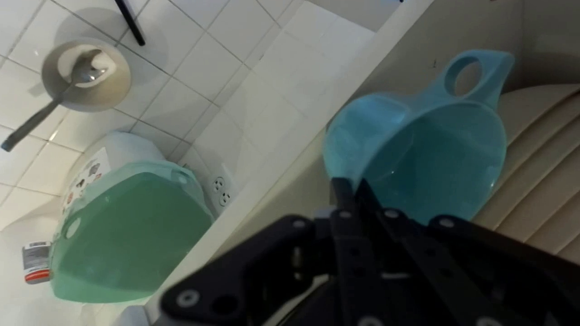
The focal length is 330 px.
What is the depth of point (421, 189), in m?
0.22
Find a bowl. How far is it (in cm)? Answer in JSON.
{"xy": [117, 88], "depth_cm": 57.9}
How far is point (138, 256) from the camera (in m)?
0.58
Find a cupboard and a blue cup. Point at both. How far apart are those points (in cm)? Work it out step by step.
Cupboard: at (407, 50), depth ≈ 21.6 cm
Blue cup: at (425, 154), depth ≈ 21.9 cm
Offset across the image ≈ 6.9 cm
Depth offset = 21.9 − 21.6 = 0.3 cm
Straight-line distance = √(offset across the image² + depth offset²) = √(6.9² + 0.3²) = 6.9 cm
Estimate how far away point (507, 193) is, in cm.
22.4
